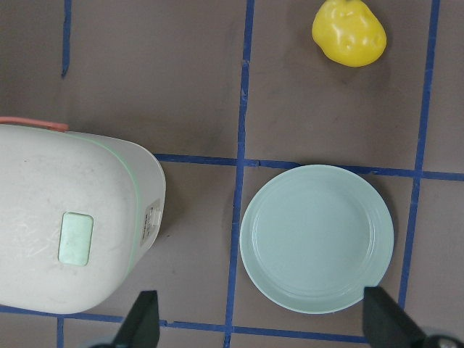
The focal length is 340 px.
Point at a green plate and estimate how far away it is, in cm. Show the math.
Position in the image: (316, 232)
Opposite edges: (240, 239), (393, 239)
Size in pixels = 393 − 240 = 153 px
True size ≈ 20.3 cm
Distance = focal length × true size / size in pixels = 340 × 20.3 / 153 = 45.1 cm
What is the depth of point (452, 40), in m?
0.433
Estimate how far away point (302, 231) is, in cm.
45.6
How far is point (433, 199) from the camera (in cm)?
45.4
